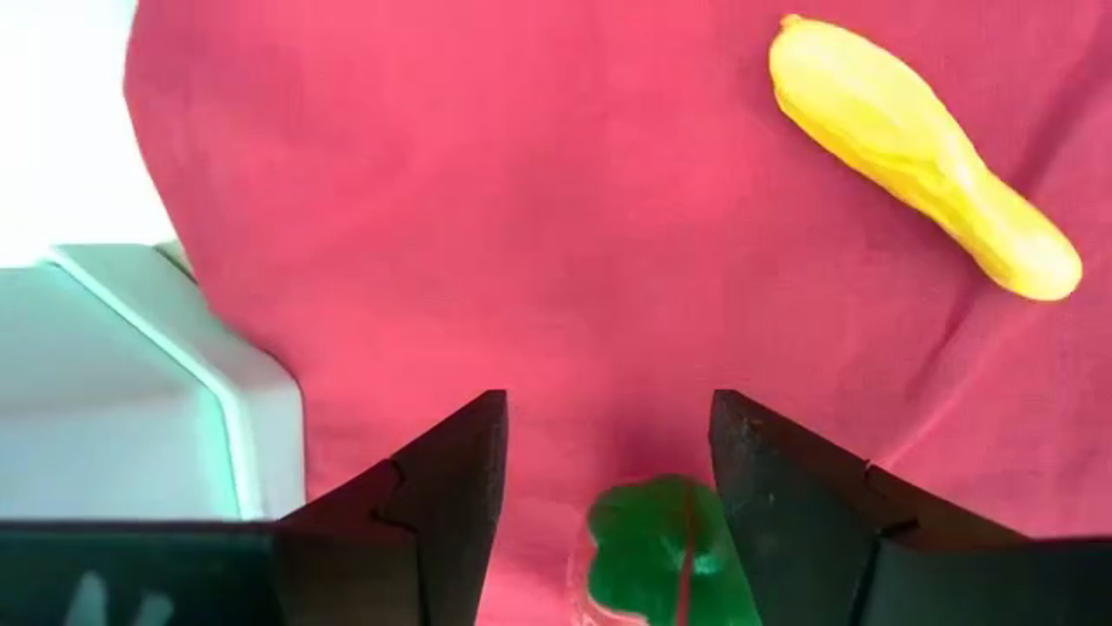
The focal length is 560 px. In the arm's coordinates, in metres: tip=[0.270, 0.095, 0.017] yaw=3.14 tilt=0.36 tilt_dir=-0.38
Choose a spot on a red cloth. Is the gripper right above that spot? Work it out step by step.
Red cloth: pixel (520, 207)
Where the gripper would land: (630, 391)
Gap right in the image ≈ -0.024 m
Gap up in the image ≈ 0.040 m
Image right, in the arm's axes = (cos(yaw), sin(yaw)) = (cos(3.14), sin(3.14)) = (-1.000, 0.002)
Image up, in the arm's axes = (-sin(yaw), cos(yaw)) = (-0.002, -1.000)
Move = gap right × image right + gap up × image up = -0.024 × (-1.000, 0.002) + 0.040 × (-0.002, -1.000) = (0.024, -0.040) m
Target = tip + move = (0.270, 0.095) + (0.024, -0.040) = (0.294, 0.055) m
Length of the move = √(0.024² + (-0.040)²) = 0.047 m
Lined up (within 0.02 m)? 0.047 ≥ 0.02, so no
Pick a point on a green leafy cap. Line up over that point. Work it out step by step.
Green leafy cap: pixel (657, 555)
Where the gripper would land: (630, 391)
Gap right in the image ≈ 0.011 m
Gap up in the image ≈ -0.020 m
Image right, in the arm's axes = (cos(yaw), sin(yaw)) = (cos(3.14), sin(3.14)) = (-1.000, 0.002)
Image up, in the arm's axes = (-sin(yaw), cos(yaw)) = (-0.002, -1.000)
Move = gap right × image right + gap up × image up = 0.011 × (-1.000, 0.002) + (-0.020) × (-0.002, -1.000) = (-0.011, 0.020) m
Target = tip + move = (0.270, 0.095) + (-0.011, 0.020) = (0.259, 0.115) m
Length of the move = √((-0.011)² + 0.020²) = 0.023 m
Lined up to begin with (within 0.02 m)? 0.023 ≥ 0.02, so no
